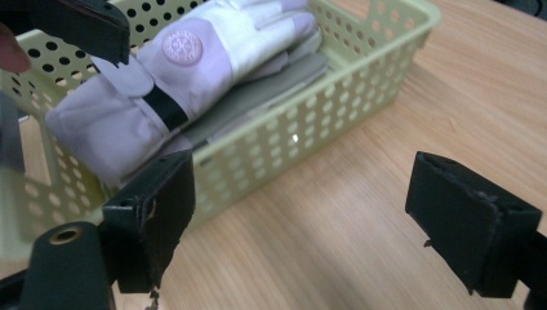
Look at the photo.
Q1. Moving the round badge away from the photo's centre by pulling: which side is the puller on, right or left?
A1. left

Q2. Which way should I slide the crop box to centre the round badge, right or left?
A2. left

